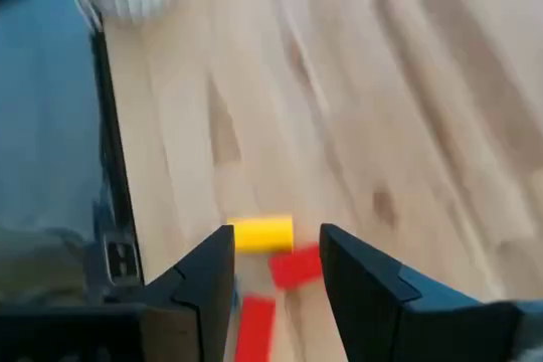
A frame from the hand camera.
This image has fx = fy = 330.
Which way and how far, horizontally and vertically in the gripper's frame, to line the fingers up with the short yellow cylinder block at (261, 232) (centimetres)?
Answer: right: 0.1 / down: 9.0
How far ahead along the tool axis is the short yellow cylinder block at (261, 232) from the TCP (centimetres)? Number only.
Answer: 16.4
